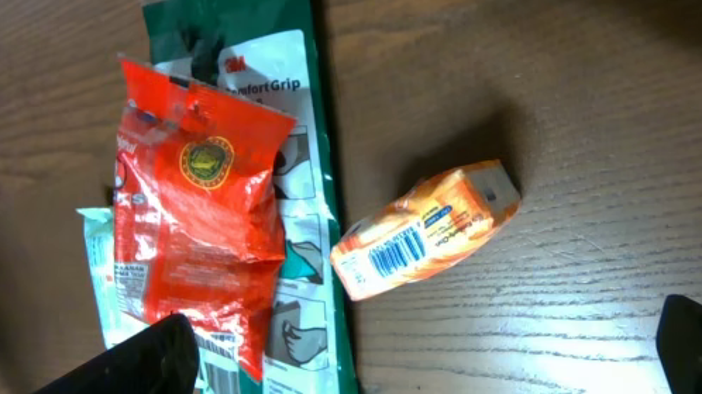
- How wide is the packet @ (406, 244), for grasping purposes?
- 1.3 in.
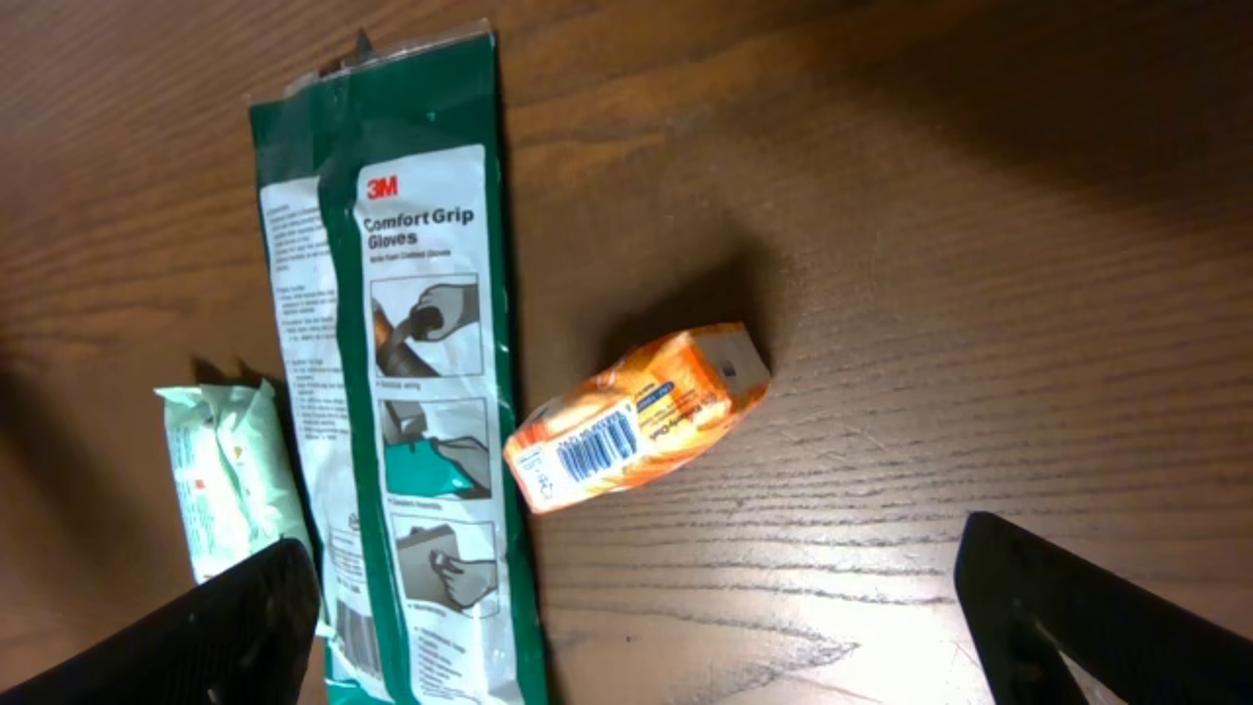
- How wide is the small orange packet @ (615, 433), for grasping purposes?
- 1.3 in.
